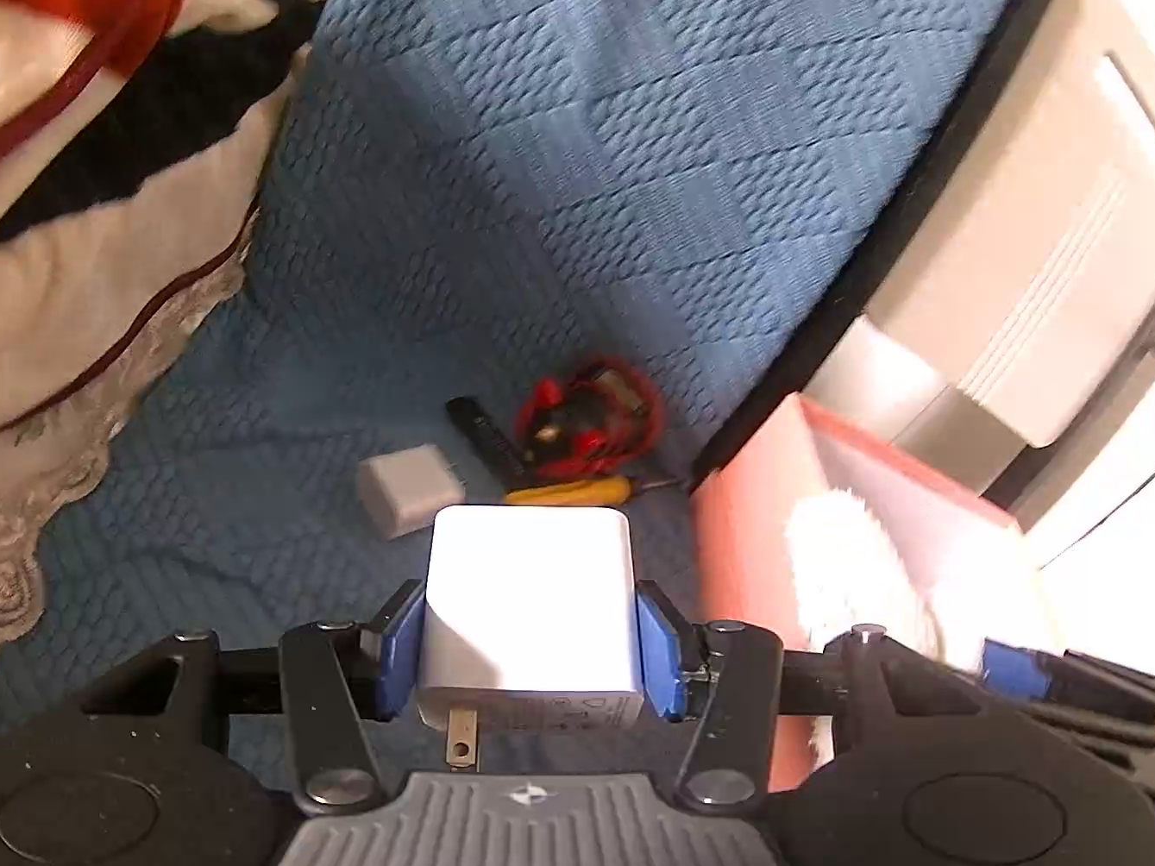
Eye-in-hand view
closest to cam between the white cube-shaped plastic wall charger at (530, 628) and the blue quilted seat cushion at (568, 130)? Answer: white cube-shaped plastic wall charger
The blue quilted seat cushion at (568, 130) and the white cube-shaped plastic wall charger at (530, 628): distance in centimeters? A rough figure will do. Leave out the unit. Answer: 30
Before I do anything, I need to know how wide the white cube-shaped plastic wall charger at (530, 628) is. [centimeters] A rough figure will do. Leave out the unit. Answer: 4
